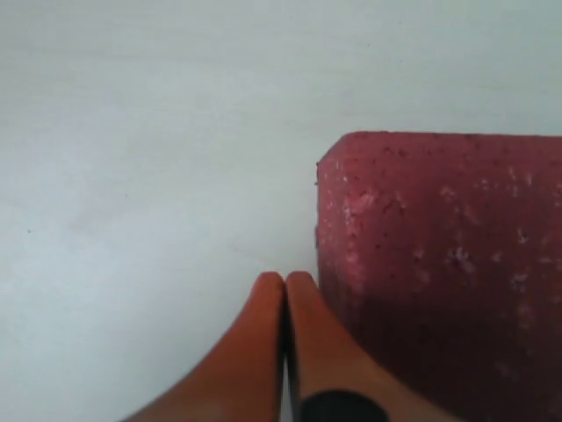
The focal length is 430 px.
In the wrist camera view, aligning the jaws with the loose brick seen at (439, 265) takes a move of 36 mm right and 20 mm up.
